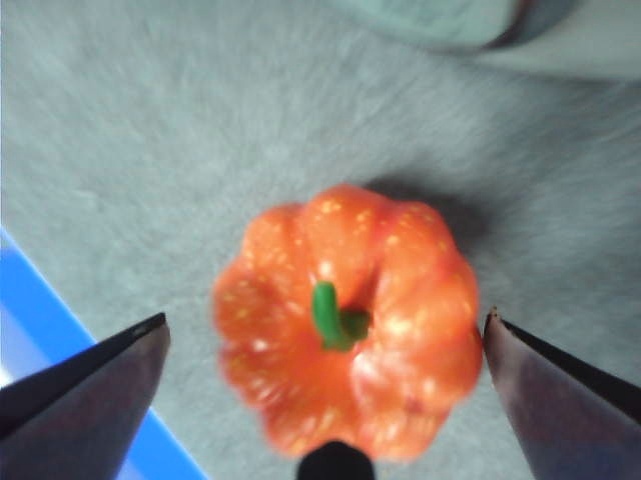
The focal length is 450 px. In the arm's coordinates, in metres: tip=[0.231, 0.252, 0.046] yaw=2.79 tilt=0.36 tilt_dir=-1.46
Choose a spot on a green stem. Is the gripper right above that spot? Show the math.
Green stem: pixel (333, 317)
Going straight down, the gripper lands at: (328, 325)
Error right in the picture ~ 0.005 m
Error up in the picture ~ 0.008 m
Picture right, in the arm's axes = (cos(yaw), sin(yaw)) = (cos(2.79), sin(2.79)) = (-0.939, 0.344)
Picture up, in the arm's axes = (-sin(yaw), cos(yaw)) = (-0.344, -0.939)
Move = error right * picture right + error up * picture up = 0.005 * (-0.939, 0.344) + 0.008 * (-0.344, -0.939) = (-0.007, -0.006) m
Target = tip + move = (0.231, 0.252) + (-0.007, -0.006) = (0.224, 0.246) m
Length of the move = sqrt((-0.007)**2 + (-0.006)**2) = 0.009 m
Lined up (within 0.02 m)? 0.009 < 0.02, so yes
